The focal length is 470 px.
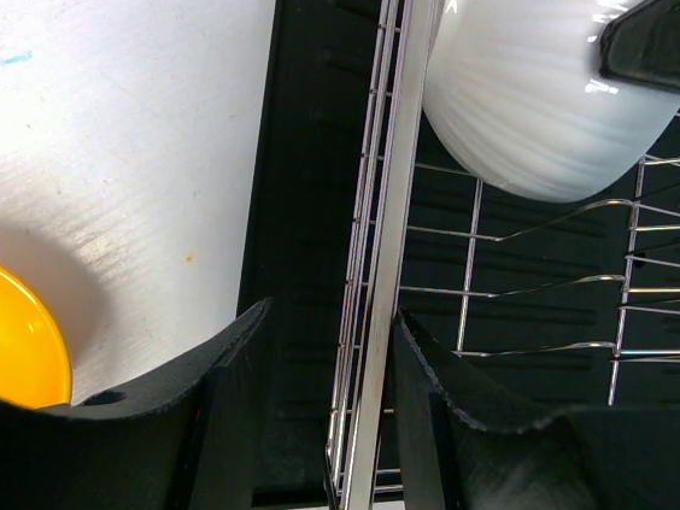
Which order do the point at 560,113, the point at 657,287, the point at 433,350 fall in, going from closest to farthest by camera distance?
the point at 433,350
the point at 560,113
the point at 657,287

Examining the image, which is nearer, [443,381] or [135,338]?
[443,381]

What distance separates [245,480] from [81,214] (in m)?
0.175

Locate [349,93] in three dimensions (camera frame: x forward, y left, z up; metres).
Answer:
(0.232, -0.005, 0.079)

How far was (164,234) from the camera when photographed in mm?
244

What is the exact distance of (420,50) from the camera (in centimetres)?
13.4

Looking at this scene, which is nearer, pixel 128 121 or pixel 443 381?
pixel 443 381

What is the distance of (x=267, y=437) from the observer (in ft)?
0.739

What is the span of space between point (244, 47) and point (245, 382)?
0.660 feet

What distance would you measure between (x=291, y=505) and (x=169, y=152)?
185 millimetres

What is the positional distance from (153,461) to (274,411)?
0.172m

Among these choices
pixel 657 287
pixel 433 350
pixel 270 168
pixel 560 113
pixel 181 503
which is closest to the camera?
pixel 181 503

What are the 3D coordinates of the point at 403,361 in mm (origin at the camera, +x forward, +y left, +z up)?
(110, -15, -25)

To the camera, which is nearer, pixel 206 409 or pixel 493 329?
pixel 206 409

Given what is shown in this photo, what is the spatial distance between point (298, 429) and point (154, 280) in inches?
4.13

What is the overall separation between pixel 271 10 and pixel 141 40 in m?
0.069

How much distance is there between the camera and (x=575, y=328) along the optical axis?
0.271 m

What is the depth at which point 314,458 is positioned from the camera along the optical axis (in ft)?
0.760

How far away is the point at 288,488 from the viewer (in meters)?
0.228

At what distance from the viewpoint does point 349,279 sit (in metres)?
0.230

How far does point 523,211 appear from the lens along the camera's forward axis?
0.255 metres

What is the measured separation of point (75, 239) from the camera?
0.231 metres

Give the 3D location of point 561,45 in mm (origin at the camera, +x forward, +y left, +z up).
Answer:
(124, -59, 56)
